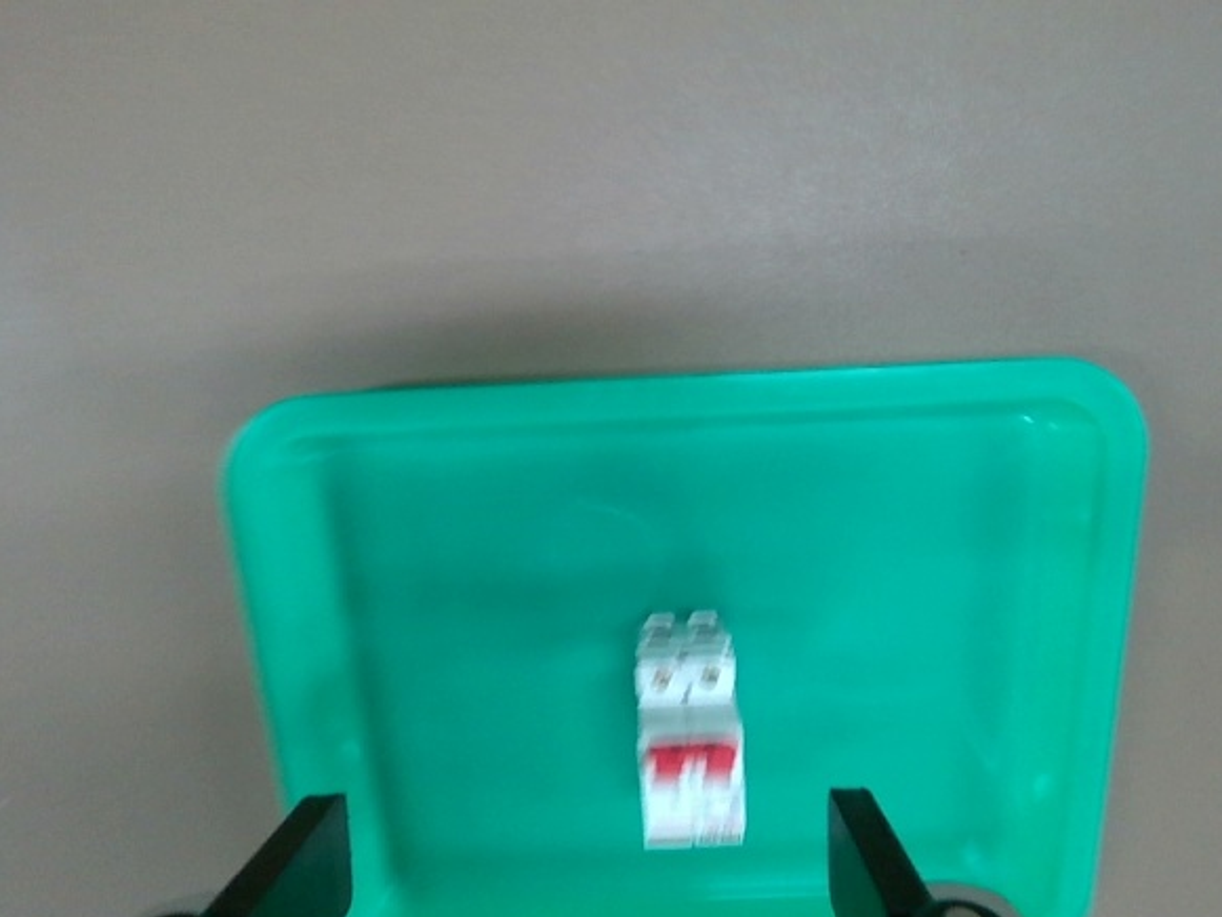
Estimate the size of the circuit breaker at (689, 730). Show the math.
Actual size ~ 8.6 cm
Endpoints: (686, 619), (694, 846)
Size in pixels = sqrt((694 - 686)**2 + (846 - 619)**2) = 227 px
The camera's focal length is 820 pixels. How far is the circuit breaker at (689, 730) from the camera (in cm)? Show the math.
Distance = focal length * actual size / size in pixels = 820 * 8.6 / 227 = 31.1 cm
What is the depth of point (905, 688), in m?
0.346
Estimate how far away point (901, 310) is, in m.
0.302
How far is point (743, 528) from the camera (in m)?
0.327
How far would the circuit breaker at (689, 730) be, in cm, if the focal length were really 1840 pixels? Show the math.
Distance = focal length * actual size / size in pixels = 1840 * 8.6 / 227 = 69.7 cm
